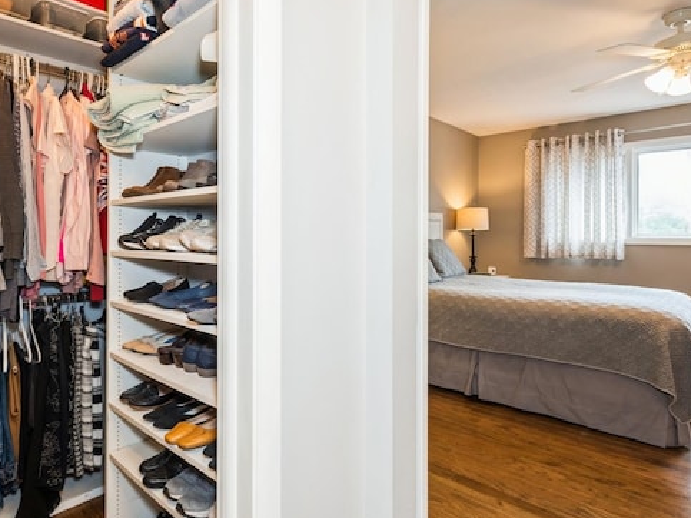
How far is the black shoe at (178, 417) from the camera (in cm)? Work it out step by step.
Edges: (152, 426), (202, 403)
True size across the line of sight ≈ 16.2 cm
Apparent size = √((202 − 152)² + (426 − 403)²) = 55 px
Focal length ≈ 430 px
Depth = focal length × true size ÷ apparent size = 430 × 16.2 ÷ 55 = 126.7 cm
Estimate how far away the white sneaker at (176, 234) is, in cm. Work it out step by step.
Edges: (145, 246), (202, 220)
True size across the line of sight ≈ 18.4 cm
Apparent size = √((202 − 145)² + (246 − 220)²) = 63 px
Depth = focal length × true size ÷ apparent size = 430 × 18.4 ÷ 63 = 125.6 cm
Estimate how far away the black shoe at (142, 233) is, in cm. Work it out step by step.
Edges: (122, 248), (164, 219)
True size across the line of sight ≈ 16.2 cm
Apparent size = √((164 − 122)² + (248 − 219)²) = 51 px
Depth = focal length × true size ÷ apparent size = 430 × 16.2 ÷ 51 = 136.6 cm
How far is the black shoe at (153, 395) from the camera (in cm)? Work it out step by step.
Edges: (128, 406), (175, 391)
True size across the line of sight ≈ 15.8 cm
Apparent size = √((175 − 128)² + (406 − 391)²) = 49 px
Depth = focal length × true size ÷ apparent size = 430 × 15.8 ÷ 49 = 138.7 cm
